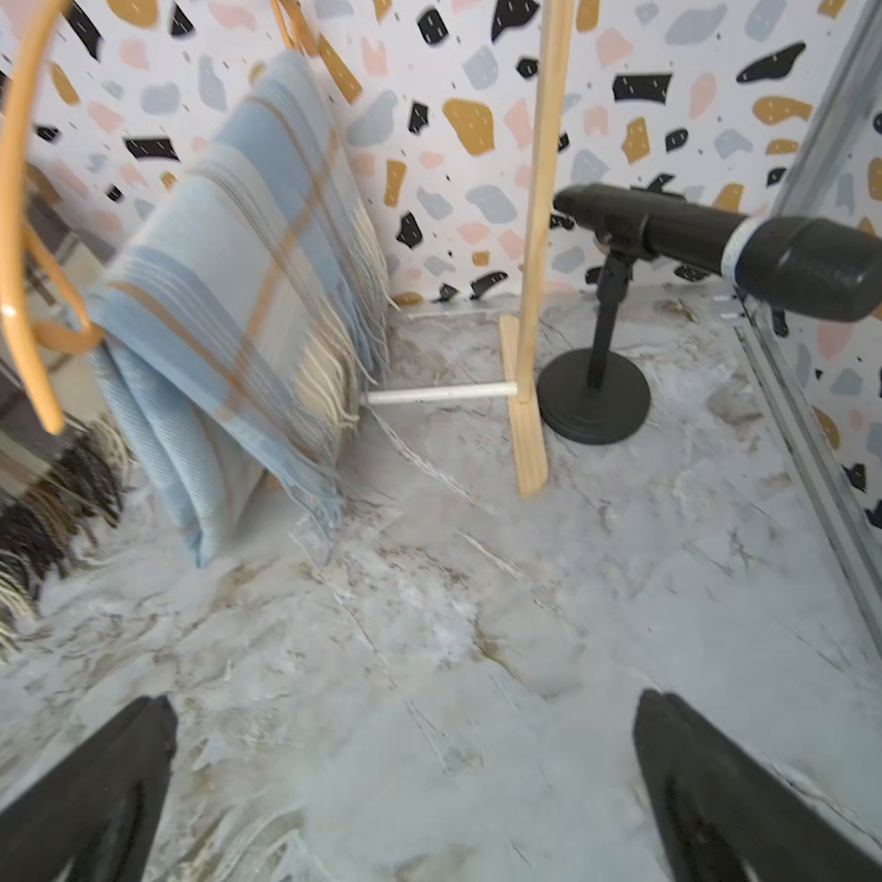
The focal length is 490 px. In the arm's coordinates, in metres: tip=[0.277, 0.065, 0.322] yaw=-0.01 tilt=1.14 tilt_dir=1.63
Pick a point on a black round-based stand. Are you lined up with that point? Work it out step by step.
Black round-based stand: pixel (592, 387)
Where the gripper would land if it went straight down: (475, 820)
Gap right in the image ≈ 0.141 m
Gap up in the image ≈ 0.323 m
Image right, in the arm's axes = (cos(yaw), sin(yaw)) = (cos(-0.01), sin(-0.01)) = (1.000, -0.010)
Image up, in the arm's axes = (-sin(yaw), cos(yaw)) = (0.010, 1.000)
Move = gap right × image right + gap up × image up = 0.141 × (1.000, -0.010) + 0.323 × (0.010, 1.000) = (0.144, 0.322) m
Goal = tip + move = (0.277, 0.065) + (0.144, 0.322) = (0.421, 0.387) m
Length of the move = √(0.144² + 0.322²) = 0.353 m
Lined up (within 0.02 m)? 0.353 ≥ 0.02, so no
